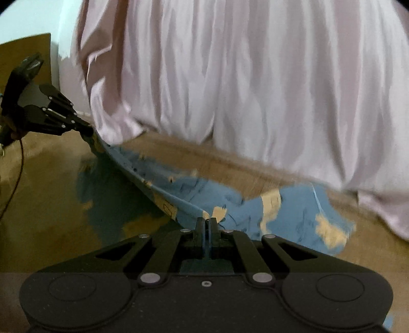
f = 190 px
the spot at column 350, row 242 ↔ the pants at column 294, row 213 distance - 126 millimetres.
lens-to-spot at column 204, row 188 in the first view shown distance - 349 millimetres.
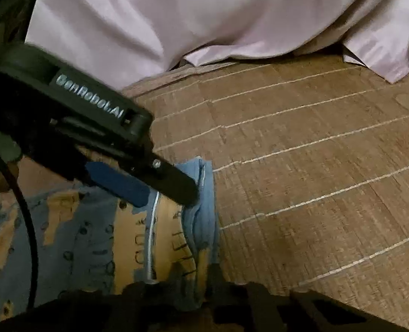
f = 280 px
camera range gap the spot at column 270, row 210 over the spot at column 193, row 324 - 46 millimetres.
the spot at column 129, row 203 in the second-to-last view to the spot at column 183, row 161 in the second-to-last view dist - 168 millimetres.
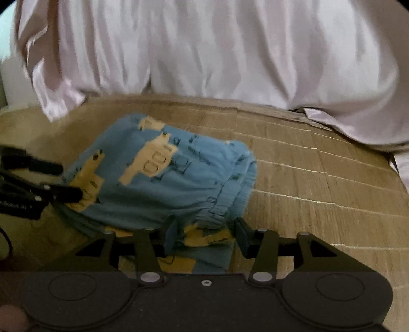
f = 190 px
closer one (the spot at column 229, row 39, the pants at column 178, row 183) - The pants at column 178, row 183.
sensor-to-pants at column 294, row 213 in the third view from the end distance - 297 millimetres.
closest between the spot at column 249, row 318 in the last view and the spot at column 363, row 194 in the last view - The spot at column 249, row 318 in the last view.
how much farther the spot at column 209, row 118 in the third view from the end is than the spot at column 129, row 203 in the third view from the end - 165 millimetres.
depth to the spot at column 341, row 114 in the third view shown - 331 millimetres.
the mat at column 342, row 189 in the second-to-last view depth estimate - 181 millimetres.
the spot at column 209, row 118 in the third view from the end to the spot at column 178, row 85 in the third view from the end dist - 129 millimetres.
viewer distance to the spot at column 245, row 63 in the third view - 365 millimetres.
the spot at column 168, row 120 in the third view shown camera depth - 350 millimetres.
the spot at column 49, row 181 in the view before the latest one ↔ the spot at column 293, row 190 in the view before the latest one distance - 271 millimetres.
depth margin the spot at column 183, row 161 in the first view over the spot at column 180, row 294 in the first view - 388 millimetres.
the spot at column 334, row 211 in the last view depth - 198 millimetres.
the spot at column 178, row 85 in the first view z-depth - 472 millimetres.
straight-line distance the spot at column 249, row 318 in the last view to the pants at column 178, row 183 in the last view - 165 millimetres.
